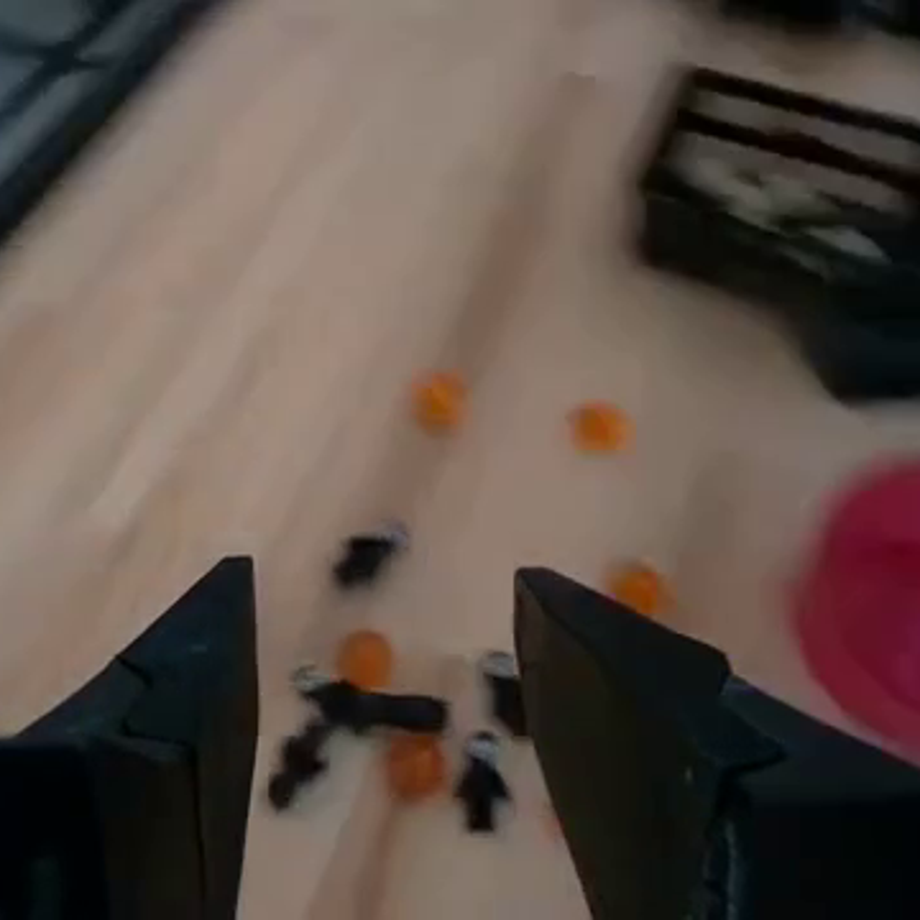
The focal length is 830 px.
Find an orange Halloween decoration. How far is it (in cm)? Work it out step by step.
Pixel: (415, 762)
Endpoints: (416, 734), (416, 798)
Span in pixels = 798 - 734 = 64 px
Physical span ≈ 2.3 cm
Depth = focal length * physical span / span in pixels = 830 * 2.3 / 64 = 29.8 cm
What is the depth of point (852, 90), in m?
0.527
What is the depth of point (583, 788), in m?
0.084
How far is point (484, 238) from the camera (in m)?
0.464
